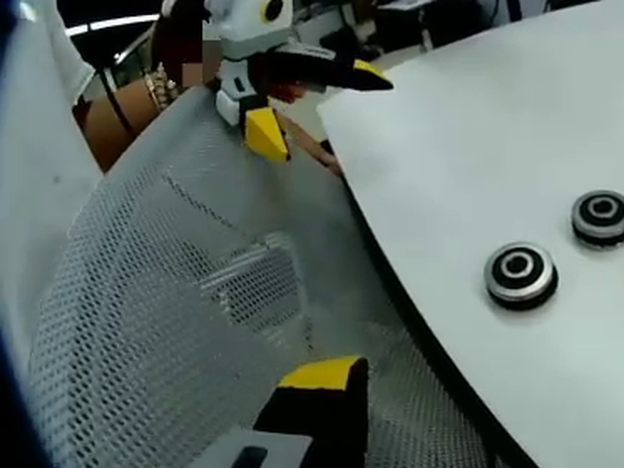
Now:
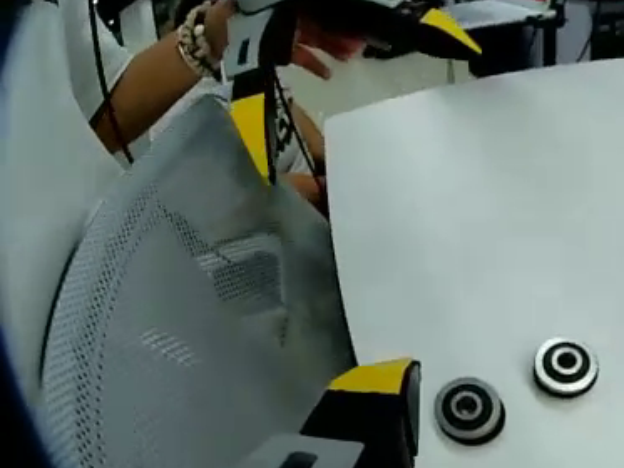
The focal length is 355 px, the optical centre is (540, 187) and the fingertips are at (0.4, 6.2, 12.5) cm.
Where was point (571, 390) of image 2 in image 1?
[612, 234]
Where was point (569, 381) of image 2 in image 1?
[609, 224]
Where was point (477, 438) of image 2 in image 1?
[529, 300]
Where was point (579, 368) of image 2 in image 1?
[617, 212]
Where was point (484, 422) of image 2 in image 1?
[536, 279]
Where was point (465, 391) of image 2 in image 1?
[515, 253]
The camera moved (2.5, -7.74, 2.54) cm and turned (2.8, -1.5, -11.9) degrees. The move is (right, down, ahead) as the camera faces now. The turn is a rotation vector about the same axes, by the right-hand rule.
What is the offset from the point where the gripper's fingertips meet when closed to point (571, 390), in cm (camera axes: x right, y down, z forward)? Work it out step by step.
Match in image 1: (612, 234)
Lens distortion: too large to triangulate
Estimated depth ≈ 19.5 cm
Right of the camera ≈ 1.9 cm
Down from the camera ≈ 12.7 cm
From the fingertips = (right, down, depth) - fingertips = (1.9, 12.7, 19.5) - (0.4, 6.2, 12.5) = (1.5, 6.5, 7.0) cm
Is that point where the fingertips would close? no
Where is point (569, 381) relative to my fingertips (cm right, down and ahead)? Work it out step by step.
Match in image 1: (609, 224)
Lens distortion: too large to triangulate
Estimated depth ≈ 19.9 cm
Right of the camera ≈ 1.8 cm
Down from the camera ≈ 12.3 cm
From the fingertips = (right, down, depth) - fingertips = (1.8, 12.3, 19.9) - (0.4, 6.2, 12.5) = (1.4, 6.1, 7.4) cm
Is that point where the fingertips would close? no
